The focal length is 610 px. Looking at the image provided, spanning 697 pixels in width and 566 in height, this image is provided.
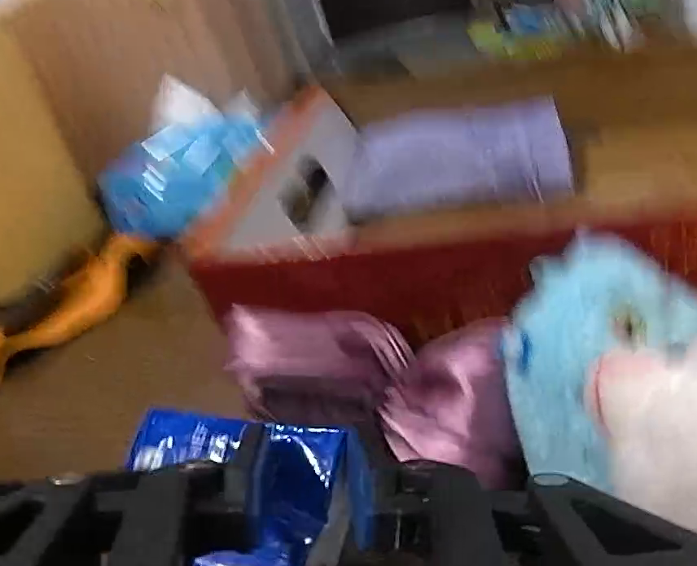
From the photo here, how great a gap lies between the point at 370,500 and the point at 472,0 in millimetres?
4632

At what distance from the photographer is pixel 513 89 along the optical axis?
1.249ft

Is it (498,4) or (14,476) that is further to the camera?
(498,4)

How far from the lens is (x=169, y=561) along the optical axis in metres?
0.066

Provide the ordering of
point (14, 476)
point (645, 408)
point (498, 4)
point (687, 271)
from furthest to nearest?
point (498, 4) → point (14, 476) → point (687, 271) → point (645, 408)

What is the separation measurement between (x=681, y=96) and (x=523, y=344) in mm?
292

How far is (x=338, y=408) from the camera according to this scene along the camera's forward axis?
0.687 feet

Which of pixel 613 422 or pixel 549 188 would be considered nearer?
pixel 613 422

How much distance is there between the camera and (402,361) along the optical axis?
0.703ft

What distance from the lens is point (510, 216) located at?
1.078 ft

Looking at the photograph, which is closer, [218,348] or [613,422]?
[613,422]

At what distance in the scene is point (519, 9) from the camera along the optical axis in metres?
2.680

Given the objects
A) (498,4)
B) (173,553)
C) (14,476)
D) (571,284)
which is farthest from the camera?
(498,4)

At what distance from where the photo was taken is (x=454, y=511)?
85 millimetres

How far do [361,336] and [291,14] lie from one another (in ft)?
13.424

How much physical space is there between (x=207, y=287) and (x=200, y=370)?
7.0 centimetres

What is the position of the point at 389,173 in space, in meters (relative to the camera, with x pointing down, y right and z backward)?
(-0.065, 0.025, -0.360)

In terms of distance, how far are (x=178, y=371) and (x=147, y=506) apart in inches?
9.01

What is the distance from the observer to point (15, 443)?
11.19 inches

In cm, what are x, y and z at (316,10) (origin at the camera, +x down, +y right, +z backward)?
(-207.1, -22.1, -429.7)

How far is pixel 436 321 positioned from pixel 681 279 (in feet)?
0.307

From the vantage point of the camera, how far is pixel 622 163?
34.4 centimetres

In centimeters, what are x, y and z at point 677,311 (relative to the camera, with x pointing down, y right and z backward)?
(0.8, 9.9, -16.4)
